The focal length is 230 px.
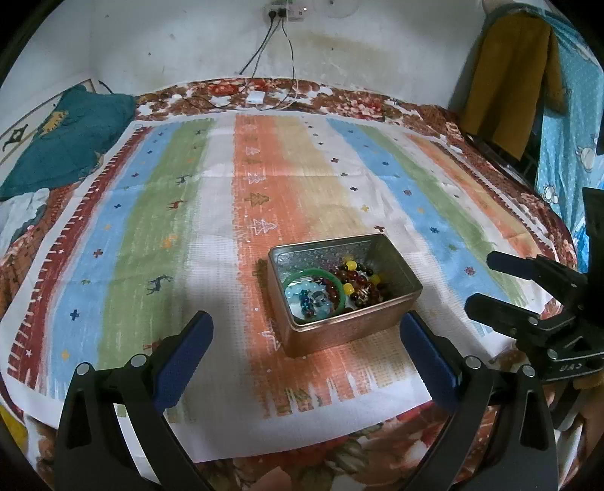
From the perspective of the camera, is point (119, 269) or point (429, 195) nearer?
point (119, 269)

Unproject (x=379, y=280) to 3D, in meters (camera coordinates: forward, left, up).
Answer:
(0.288, -0.095, -0.040)

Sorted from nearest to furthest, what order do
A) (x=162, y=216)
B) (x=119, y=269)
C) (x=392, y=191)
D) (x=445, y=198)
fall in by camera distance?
(x=119, y=269)
(x=162, y=216)
(x=392, y=191)
(x=445, y=198)

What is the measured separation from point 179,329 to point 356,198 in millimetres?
366

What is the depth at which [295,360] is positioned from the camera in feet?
0.707

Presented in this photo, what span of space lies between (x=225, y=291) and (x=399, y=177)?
0.479 m

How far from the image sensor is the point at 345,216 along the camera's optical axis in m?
0.388

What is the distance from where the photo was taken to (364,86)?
3.197 ft

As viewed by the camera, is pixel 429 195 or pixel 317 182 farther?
pixel 429 195

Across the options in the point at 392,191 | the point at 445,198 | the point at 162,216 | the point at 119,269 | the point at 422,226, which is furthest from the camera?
the point at 445,198

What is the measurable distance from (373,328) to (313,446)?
0.140m

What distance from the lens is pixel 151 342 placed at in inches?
7.51

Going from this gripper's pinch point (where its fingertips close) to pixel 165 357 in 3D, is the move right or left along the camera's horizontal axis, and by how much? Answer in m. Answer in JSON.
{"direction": "left", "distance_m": 0.051}

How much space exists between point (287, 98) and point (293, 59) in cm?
26.1

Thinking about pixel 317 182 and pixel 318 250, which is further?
pixel 317 182

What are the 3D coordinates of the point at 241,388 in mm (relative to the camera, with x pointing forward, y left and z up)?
(183, 60, -130)

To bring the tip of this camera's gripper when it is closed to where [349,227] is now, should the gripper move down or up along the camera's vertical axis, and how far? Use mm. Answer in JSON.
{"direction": "up", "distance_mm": 70}

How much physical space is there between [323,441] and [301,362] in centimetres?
8.7

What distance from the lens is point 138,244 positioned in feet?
0.909

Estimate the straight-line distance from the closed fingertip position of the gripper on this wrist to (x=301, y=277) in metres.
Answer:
0.143

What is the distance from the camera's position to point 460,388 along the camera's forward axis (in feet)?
0.178

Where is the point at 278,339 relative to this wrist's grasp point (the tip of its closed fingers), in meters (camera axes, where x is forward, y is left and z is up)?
(0.100, 0.029, -0.059)

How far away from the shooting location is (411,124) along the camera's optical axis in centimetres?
92.9

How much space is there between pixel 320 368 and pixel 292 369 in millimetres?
28

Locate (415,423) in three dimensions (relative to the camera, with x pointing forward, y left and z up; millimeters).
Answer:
(179, -119, -188)

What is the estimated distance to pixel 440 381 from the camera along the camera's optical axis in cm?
6.4

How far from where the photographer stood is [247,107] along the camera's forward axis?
2.432 feet
